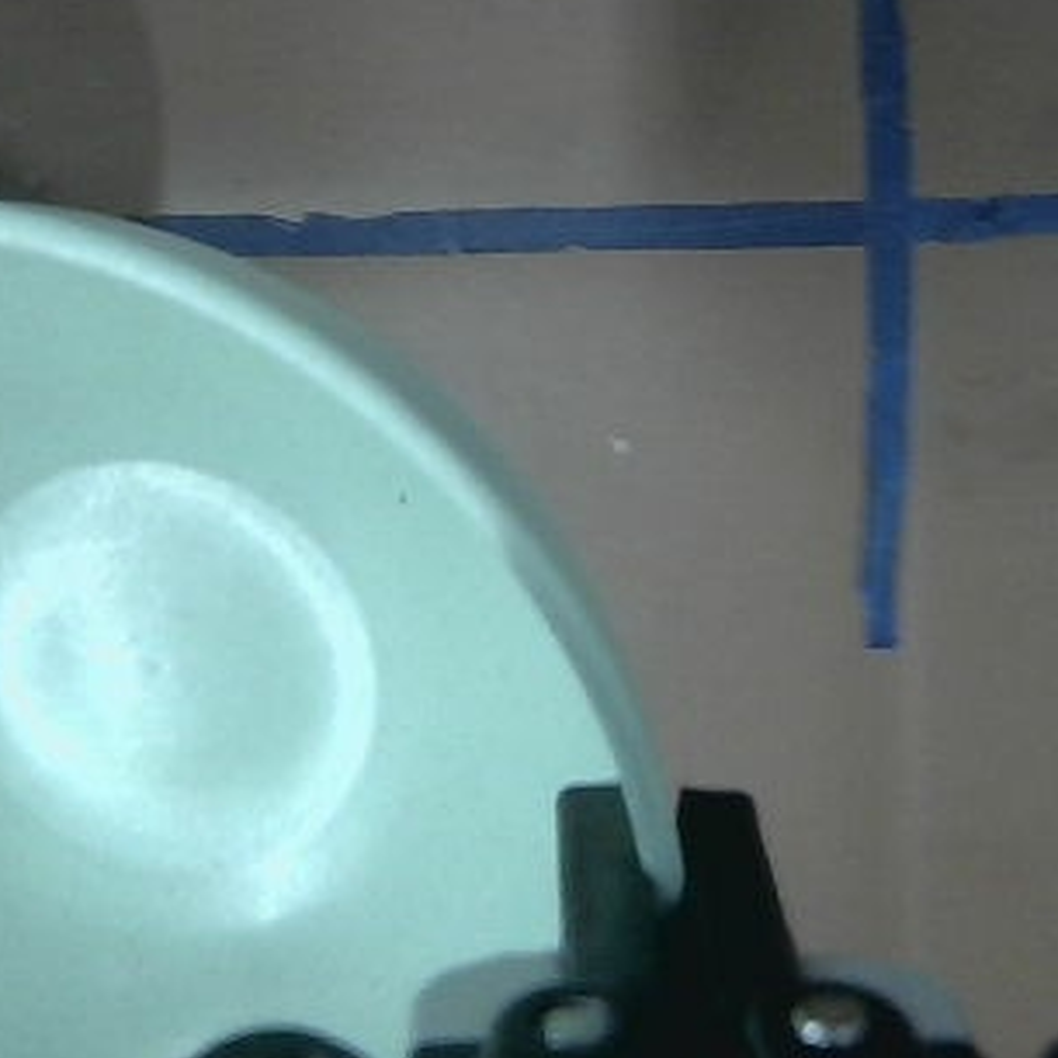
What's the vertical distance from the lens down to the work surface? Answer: ~351 mm
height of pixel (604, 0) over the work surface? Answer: ~0 mm
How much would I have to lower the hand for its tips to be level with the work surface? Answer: ~209 mm
